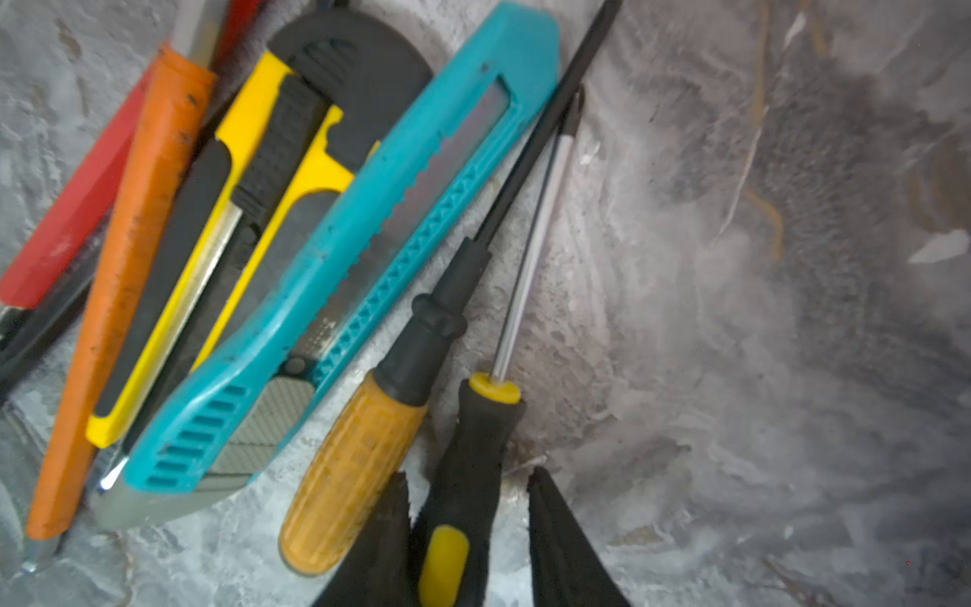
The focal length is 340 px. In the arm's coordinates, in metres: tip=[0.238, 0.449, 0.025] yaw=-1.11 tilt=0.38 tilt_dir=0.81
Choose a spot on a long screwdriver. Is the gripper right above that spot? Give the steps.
Long screwdriver: at (359, 458)
Going straight down, the gripper lands at: (458, 491)
Gap right in the picture ≈ -0.024 m
Gap up in the picture ≈ 0.013 m
Picture right, in the arm's axes = (cos(yaw), sin(yaw)) = (cos(-1.11), sin(-1.11)) = (0.445, -0.896)
Picture up, in the arm's axes = (-sin(yaw), cos(yaw)) = (0.896, 0.445)
Move = gap right × picture right + gap up × picture up = -0.024 × (0.445, -0.896) + 0.013 × (0.896, 0.445) = (0.001, 0.027) m
Goal = tip + move = (0.238, 0.449) + (0.001, 0.027) = (0.239, 0.476) m
Distance to move = √(0.001² + 0.027²) = 0.027 m
Lined up (within 0.02 m)? 0.027 ≥ 0.02, so no
